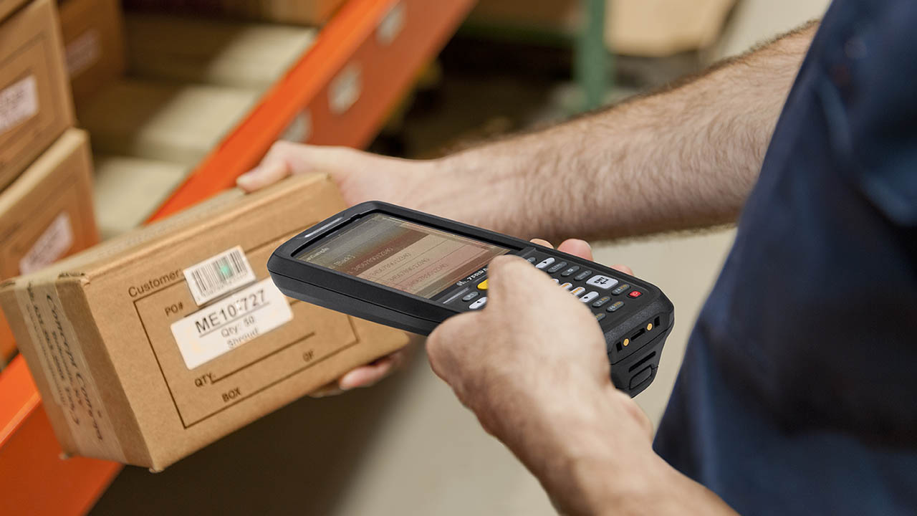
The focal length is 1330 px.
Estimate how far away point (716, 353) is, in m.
0.507
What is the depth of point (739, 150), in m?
0.705
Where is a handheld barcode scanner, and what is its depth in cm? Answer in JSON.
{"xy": [455, 279], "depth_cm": 59.2}
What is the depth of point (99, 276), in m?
0.630
